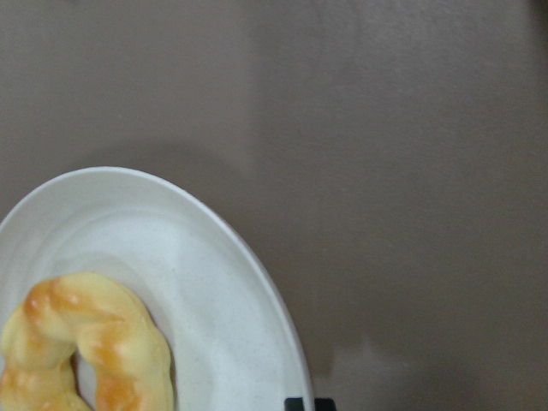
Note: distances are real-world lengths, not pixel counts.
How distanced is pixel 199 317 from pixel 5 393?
3.98 inches

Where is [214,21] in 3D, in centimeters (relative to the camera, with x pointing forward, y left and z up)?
(18.5, 2.8, 8.5)

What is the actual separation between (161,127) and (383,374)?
0.151 m

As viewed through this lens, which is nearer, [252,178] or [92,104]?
[252,178]

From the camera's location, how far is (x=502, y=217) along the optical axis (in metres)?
0.156

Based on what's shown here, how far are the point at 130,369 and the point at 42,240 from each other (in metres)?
0.083

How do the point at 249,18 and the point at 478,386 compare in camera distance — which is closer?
the point at 478,386

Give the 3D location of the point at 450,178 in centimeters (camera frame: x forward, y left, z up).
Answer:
(16.1, -7.1, 1.0)

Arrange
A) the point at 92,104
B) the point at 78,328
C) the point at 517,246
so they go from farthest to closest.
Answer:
1. the point at 92,104
2. the point at 78,328
3. the point at 517,246

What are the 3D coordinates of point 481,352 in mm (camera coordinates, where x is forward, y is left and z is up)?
(159, -83, -59)

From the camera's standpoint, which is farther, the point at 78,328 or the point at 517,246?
the point at 78,328

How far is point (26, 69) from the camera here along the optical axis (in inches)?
8.33

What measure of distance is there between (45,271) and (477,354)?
8.19 inches

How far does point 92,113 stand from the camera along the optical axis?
202 millimetres

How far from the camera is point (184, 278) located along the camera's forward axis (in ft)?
0.600

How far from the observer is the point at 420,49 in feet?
0.534

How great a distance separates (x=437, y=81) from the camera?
0.530 ft

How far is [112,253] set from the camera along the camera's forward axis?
19.4cm

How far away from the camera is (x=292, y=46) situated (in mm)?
176

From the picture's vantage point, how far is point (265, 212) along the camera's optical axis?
0.179 meters

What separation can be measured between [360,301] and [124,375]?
0.106 m

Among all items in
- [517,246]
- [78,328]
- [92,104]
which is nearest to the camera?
[517,246]

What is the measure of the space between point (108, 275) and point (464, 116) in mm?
177
